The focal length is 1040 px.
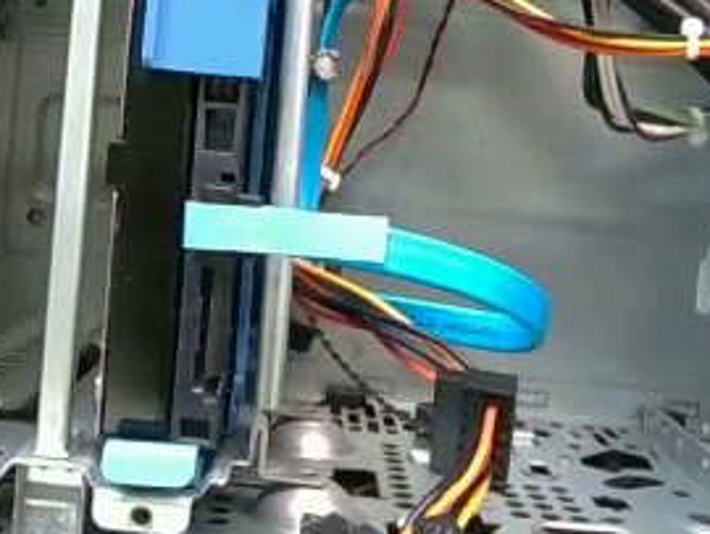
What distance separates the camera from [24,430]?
21.9cm

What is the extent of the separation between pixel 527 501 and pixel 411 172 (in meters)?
0.123

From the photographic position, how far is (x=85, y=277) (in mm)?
193

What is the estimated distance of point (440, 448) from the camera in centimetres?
20.5

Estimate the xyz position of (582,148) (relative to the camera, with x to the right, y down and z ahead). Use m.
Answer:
(0.076, -0.040, 0.348)

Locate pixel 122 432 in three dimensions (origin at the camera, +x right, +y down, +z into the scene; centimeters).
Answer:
(-4.3, 3.0, 19.3)

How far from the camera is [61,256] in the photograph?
7.40 inches

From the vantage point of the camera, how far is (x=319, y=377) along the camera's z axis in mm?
343

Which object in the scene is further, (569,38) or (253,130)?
(569,38)

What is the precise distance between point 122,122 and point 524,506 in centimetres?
13.7

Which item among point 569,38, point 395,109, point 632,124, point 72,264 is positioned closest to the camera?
point 72,264

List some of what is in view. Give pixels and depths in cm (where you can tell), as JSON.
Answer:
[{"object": "black power connector", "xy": [469, 435], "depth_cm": 20.4}, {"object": "disk", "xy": [195, 201], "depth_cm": 18.9}, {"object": "light-blue data cable", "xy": [387, 264]}]

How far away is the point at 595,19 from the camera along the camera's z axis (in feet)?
0.903

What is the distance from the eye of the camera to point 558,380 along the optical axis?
13.96 inches

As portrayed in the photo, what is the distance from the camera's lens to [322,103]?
0.839 ft

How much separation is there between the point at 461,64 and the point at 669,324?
111 mm

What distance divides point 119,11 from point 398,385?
191 mm

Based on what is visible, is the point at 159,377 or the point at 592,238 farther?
the point at 592,238
